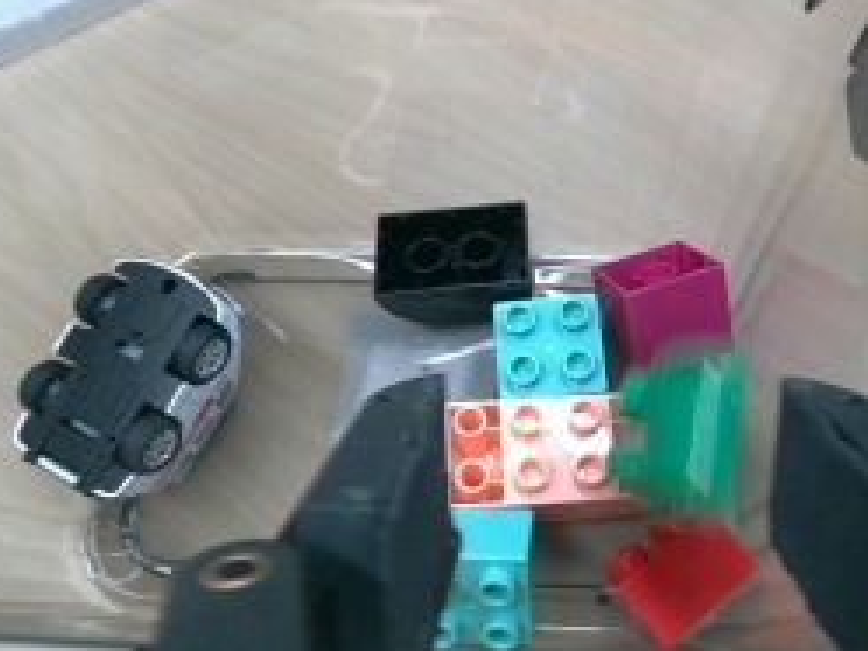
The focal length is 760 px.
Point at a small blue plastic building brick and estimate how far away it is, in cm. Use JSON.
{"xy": [547, 330], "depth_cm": 22.6}
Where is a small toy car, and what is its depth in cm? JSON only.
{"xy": [124, 400], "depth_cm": 20.6}
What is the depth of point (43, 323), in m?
0.264
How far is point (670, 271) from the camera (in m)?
0.225
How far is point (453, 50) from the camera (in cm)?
30.3
